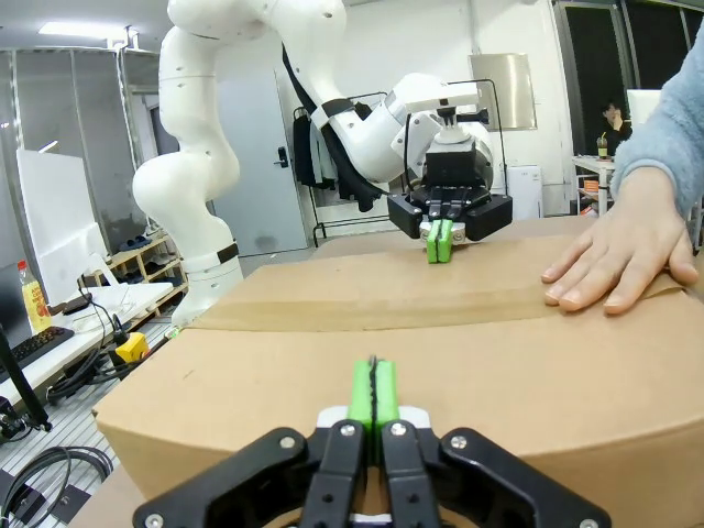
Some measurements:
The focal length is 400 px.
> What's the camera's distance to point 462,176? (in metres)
0.383 metres
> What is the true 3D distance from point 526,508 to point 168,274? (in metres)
3.658 metres
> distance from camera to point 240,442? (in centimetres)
14.0 centimetres
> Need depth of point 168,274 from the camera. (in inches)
130.2 inches
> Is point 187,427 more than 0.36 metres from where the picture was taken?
no
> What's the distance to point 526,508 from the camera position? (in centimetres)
7.3 centimetres
